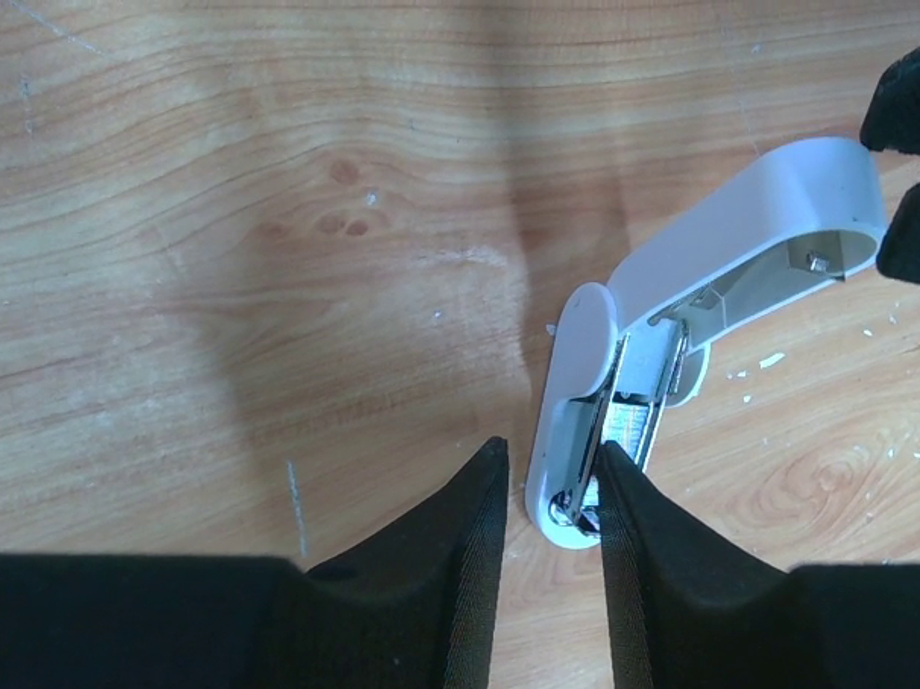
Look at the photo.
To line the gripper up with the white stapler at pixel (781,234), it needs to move 3.5 cm to the right.
